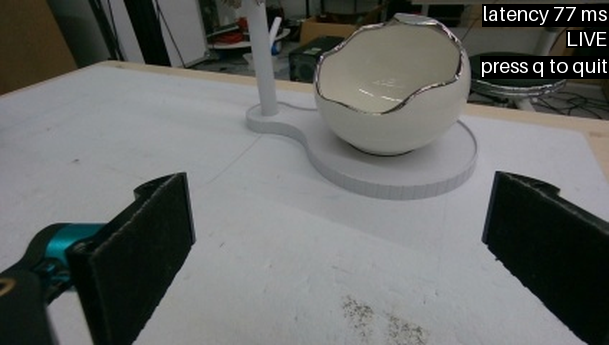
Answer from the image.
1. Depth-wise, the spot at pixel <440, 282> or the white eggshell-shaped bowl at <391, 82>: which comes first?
The spot at pixel <440, 282>
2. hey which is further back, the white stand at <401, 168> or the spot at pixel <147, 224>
The white stand at <401, 168>
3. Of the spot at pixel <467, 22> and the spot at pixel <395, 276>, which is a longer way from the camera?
The spot at pixel <467, 22>
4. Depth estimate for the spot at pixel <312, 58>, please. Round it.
Roughly 1.59 m
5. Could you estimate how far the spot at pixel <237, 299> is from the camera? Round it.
Roughly 0.20 m
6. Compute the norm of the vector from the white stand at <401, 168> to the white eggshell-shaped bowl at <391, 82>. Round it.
Roughly 0.09 m
